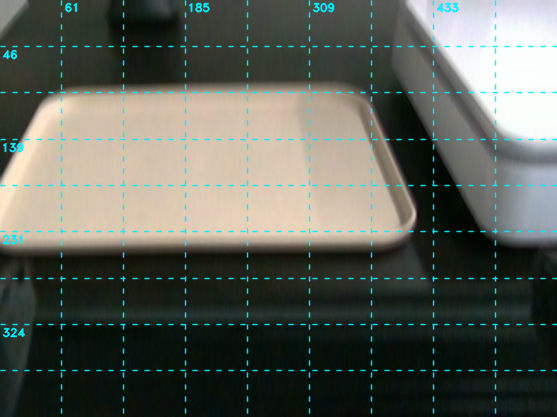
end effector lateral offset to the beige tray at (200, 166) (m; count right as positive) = -0.025
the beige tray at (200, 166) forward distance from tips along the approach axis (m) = 0.345
